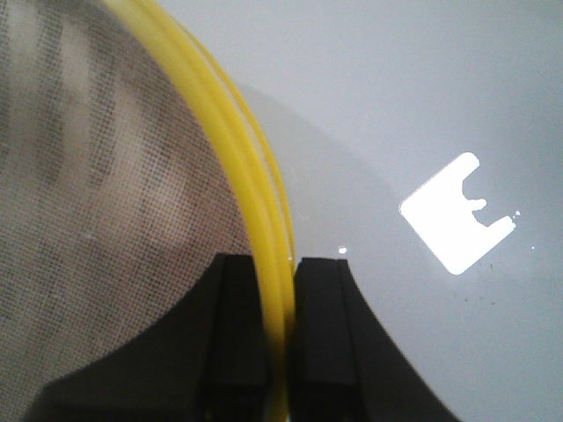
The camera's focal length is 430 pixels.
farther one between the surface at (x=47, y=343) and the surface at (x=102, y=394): surface at (x=47, y=343)
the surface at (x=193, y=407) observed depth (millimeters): 61
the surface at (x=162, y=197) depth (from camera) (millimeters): 147
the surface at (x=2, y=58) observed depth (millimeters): 149
